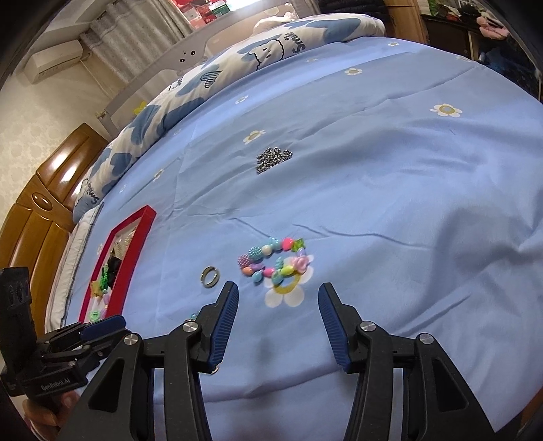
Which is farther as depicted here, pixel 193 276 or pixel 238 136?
pixel 238 136

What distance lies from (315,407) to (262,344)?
2.54 inches

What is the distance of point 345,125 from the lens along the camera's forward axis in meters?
0.258

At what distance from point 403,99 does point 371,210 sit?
24.1 centimetres

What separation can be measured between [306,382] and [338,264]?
8.9 cm

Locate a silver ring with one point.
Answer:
(209, 276)

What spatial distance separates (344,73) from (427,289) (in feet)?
1.693

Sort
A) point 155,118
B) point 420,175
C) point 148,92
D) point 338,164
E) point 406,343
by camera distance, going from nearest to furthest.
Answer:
point 406,343
point 420,175
point 338,164
point 155,118
point 148,92

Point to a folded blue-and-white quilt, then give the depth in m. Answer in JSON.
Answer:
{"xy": [217, 75], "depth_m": 0.673}

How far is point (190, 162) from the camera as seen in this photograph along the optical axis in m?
0.427

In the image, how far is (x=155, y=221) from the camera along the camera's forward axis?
1.199 ft

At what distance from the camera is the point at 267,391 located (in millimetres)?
118

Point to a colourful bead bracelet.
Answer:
(275, 260)

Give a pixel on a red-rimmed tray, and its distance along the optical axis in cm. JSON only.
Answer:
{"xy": [134, 244], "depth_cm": 32.2}

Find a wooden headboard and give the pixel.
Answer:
(37,217)

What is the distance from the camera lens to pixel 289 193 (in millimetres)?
231

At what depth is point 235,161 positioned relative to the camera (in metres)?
0.337

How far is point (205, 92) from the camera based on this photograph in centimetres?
69.6

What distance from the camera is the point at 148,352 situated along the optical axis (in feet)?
0.201

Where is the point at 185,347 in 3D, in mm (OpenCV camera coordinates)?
(-34, 42, 64)

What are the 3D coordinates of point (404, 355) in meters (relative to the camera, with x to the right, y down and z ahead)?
(0.051, 0.048, 0.061)

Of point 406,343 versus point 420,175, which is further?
point 420,175
